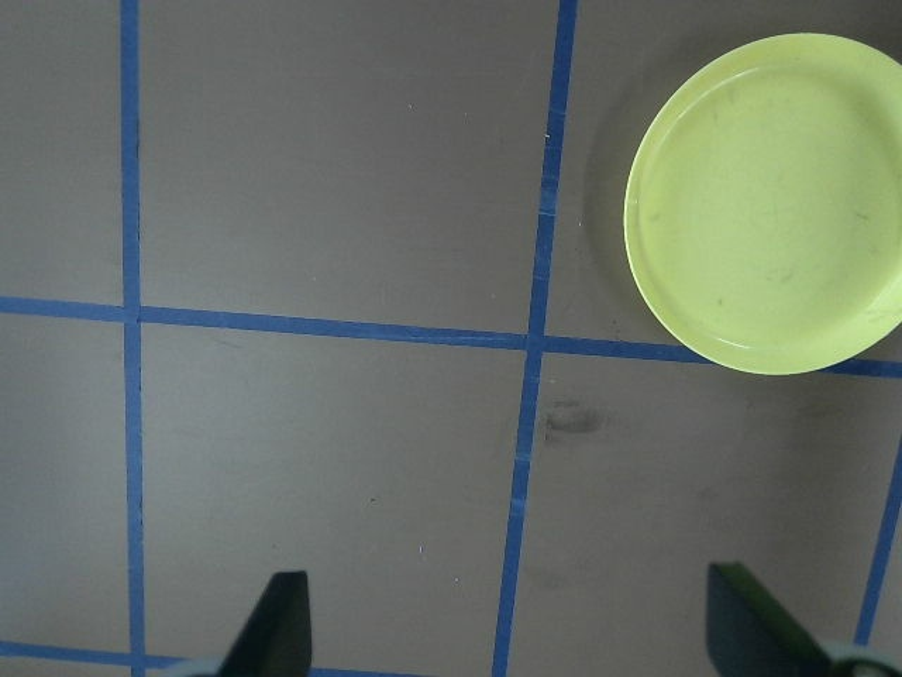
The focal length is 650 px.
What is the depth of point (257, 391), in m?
0.401
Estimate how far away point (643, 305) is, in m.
0.388
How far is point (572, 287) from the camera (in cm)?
38.6
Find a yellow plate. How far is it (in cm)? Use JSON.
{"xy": [768, 227], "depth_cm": 37.4}
